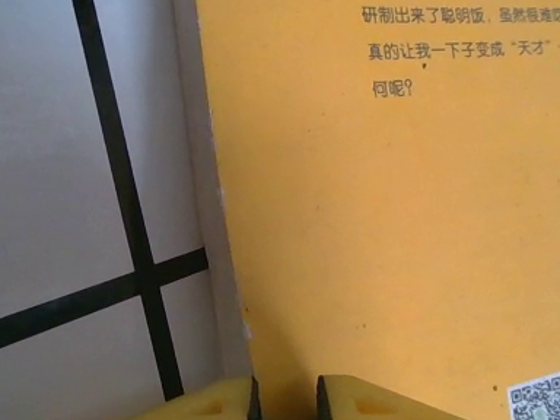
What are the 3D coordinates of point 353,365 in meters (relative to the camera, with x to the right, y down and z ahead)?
(0.013, 0.027, 0.102)

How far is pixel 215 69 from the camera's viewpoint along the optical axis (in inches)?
3.83

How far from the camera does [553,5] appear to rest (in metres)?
0.12

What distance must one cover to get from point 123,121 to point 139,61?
1.1 cm

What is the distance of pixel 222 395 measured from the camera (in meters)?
0.08

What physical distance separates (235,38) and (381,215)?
41 mm

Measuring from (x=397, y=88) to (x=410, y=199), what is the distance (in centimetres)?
2.1

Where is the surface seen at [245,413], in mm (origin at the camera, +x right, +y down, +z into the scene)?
(-5, 27, 77)

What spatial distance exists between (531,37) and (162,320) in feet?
0.31

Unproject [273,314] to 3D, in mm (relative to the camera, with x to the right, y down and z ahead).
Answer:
(-1, 18, 98)

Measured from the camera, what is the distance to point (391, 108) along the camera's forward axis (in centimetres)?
10.8

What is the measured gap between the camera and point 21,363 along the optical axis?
0.08m

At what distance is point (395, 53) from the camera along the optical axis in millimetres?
109

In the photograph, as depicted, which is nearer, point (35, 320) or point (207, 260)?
point (35, 320)

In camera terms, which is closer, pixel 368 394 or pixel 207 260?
pixel 368 394

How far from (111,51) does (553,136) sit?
9.1 centimetres

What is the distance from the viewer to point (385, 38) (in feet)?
0.36

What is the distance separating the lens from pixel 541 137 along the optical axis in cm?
12.1

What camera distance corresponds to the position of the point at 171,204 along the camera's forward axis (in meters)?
0.10

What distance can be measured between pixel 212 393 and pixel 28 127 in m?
0.05

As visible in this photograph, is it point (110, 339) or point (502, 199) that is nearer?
point (110, 339)
